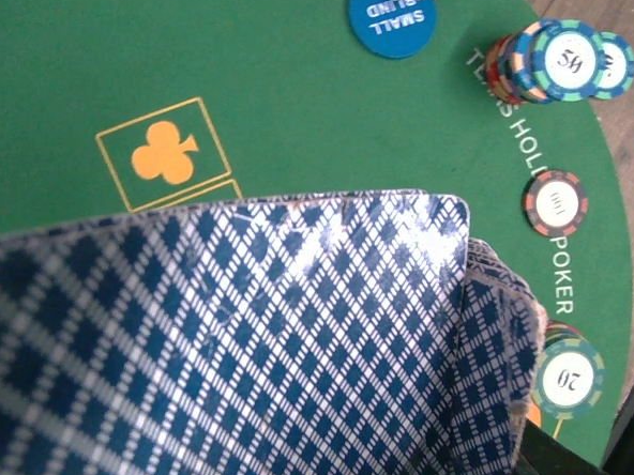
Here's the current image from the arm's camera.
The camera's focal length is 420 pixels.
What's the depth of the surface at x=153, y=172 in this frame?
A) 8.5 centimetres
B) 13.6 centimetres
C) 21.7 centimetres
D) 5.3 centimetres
C

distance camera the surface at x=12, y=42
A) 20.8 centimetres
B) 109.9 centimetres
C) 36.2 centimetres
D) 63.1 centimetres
A

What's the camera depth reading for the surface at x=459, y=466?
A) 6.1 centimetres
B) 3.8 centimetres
A

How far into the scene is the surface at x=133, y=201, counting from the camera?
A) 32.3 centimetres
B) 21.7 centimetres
B

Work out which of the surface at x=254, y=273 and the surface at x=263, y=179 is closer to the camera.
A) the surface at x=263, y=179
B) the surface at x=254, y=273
B

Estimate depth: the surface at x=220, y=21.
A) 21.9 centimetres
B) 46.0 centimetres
A

